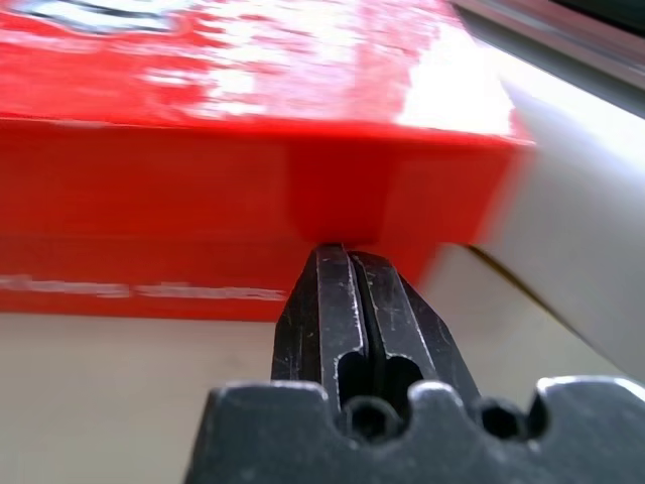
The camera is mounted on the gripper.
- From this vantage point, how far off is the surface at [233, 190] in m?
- approximately 0.088 m
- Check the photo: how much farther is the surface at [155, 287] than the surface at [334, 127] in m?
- approximately 0.030 m
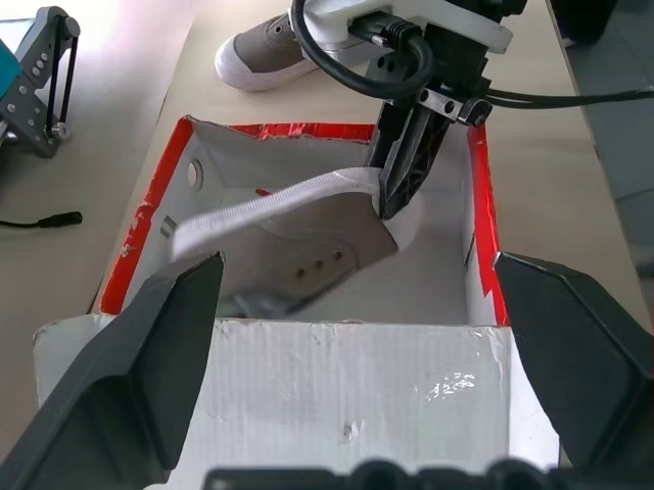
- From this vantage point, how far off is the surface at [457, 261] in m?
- approximately 0.276 m
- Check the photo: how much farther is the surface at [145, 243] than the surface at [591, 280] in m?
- approximately 0.156 m
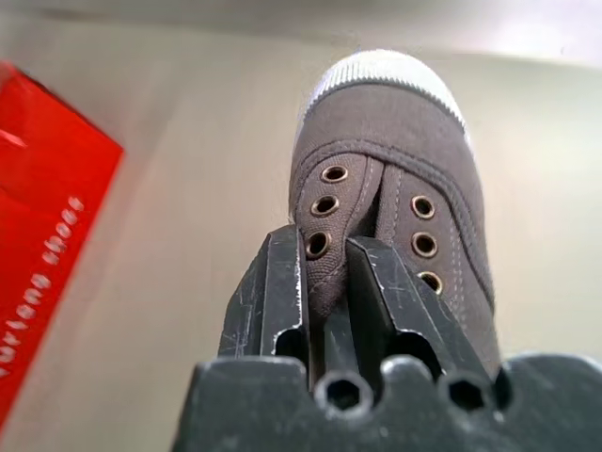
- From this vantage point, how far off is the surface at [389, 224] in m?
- approximately 0.101 m
